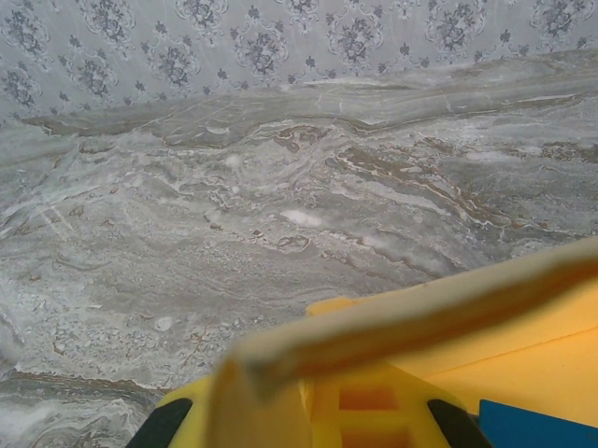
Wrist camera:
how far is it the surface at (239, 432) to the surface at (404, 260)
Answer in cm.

approx. 18.0 centimeters

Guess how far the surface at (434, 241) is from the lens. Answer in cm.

approx. 23.1 centimeters

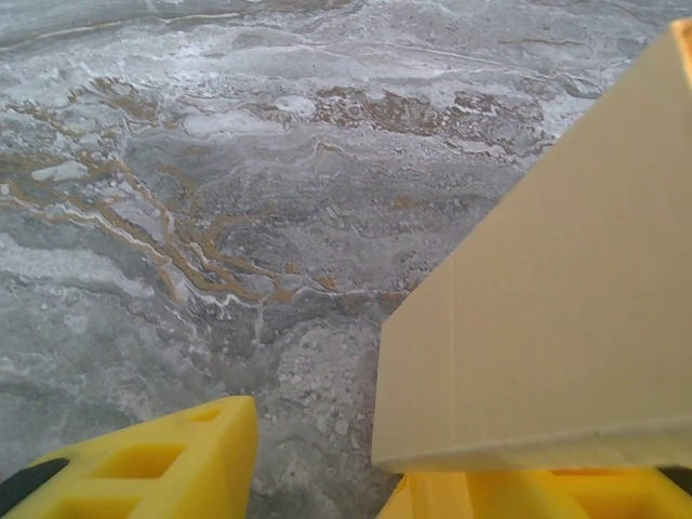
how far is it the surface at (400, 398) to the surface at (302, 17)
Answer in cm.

approx. 20.2 centimeters

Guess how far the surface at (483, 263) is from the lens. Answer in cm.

approx. 7.9 centimeters

